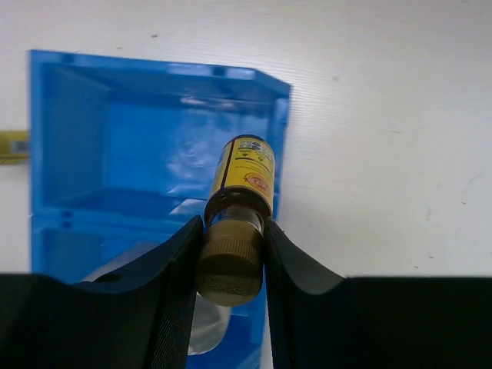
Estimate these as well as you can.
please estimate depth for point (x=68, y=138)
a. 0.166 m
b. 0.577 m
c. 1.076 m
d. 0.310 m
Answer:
d.
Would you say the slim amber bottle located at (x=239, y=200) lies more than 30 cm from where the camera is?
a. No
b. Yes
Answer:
a.
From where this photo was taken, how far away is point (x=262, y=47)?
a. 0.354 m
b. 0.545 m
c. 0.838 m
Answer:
a.
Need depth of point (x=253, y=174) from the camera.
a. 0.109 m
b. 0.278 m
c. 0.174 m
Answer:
c.
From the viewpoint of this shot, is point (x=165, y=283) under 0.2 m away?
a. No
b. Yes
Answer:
b.
